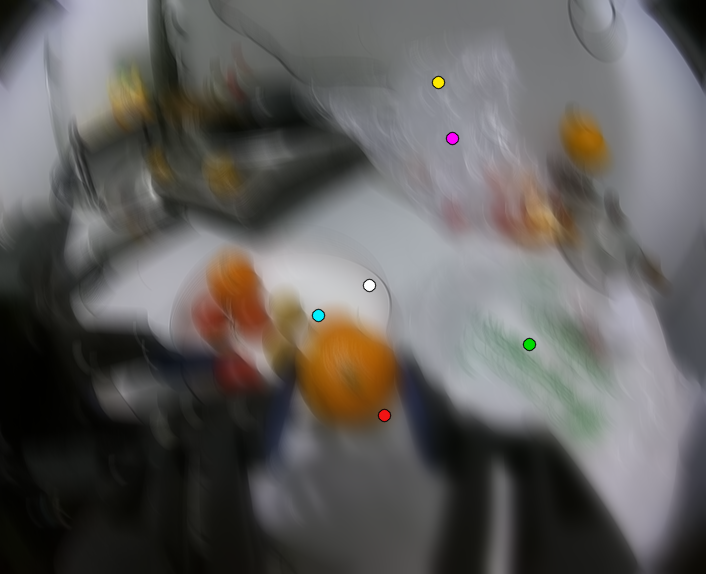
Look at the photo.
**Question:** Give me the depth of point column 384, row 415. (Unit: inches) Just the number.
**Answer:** 6.7

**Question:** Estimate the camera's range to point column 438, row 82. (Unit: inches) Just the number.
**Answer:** 9.6

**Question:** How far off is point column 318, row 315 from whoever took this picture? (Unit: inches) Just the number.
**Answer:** 9.0

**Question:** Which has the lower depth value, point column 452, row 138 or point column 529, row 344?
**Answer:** point column 529, row 344

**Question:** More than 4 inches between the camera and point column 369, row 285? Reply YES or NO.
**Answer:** YES

